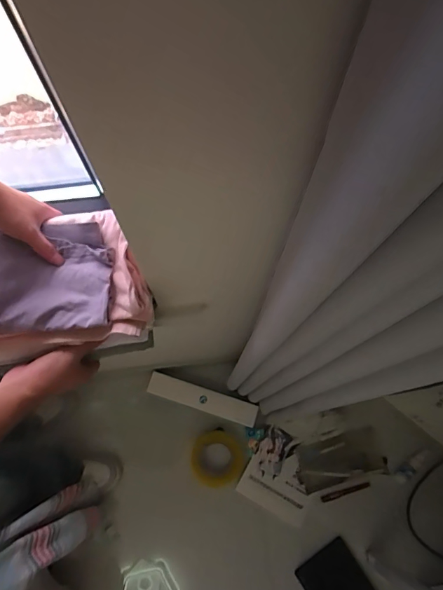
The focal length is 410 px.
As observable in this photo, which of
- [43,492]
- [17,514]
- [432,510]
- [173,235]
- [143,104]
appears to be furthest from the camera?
[432,510]

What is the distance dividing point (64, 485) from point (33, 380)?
60.6cm

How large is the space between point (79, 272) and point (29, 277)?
65 millimetres

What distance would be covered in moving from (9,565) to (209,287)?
620 millimetres

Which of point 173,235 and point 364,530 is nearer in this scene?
point 173,235

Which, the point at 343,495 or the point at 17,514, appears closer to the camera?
the point at 17,514

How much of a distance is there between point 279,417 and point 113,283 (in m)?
0.71

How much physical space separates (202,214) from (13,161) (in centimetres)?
32.9

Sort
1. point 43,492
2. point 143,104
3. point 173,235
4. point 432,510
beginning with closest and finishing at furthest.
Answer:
point 143,104 < point 173,235 < point 43,492 < point 432,510

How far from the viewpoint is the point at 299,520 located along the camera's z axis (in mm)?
1084

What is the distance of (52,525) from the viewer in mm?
873

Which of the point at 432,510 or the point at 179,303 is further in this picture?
the point at 432,510

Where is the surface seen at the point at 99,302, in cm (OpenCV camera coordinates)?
(-15.9, 1.0, 53.0)

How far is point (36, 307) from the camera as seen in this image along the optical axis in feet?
1.74

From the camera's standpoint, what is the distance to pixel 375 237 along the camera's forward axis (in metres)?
0.21

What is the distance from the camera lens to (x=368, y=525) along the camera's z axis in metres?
1.08

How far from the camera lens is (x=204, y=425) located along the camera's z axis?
1.16 metres

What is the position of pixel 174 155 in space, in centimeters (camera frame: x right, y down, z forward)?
(-5.7, -17.2, 50.1)

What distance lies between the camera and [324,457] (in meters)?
1.12

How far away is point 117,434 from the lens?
5.761 ft

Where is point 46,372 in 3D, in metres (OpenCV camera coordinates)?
(-0.223, 0.099, 0.520)

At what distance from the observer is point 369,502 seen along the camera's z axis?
3.601 ft

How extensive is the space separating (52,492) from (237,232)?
77.1 cm
